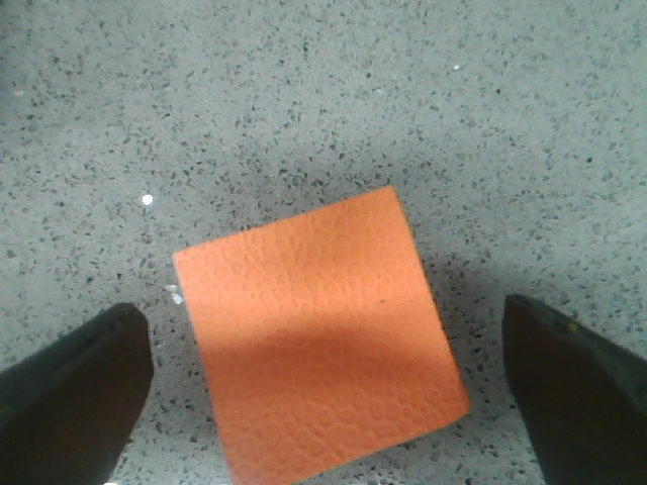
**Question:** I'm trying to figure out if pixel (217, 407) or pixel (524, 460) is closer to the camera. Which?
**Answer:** pixel (217, 407)

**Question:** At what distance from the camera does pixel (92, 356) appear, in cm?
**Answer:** 7.7

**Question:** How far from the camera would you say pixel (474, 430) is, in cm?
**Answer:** 17.1

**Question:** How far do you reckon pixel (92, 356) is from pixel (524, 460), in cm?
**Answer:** 15.1

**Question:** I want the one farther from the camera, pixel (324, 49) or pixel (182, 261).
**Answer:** pixel (324, 49)

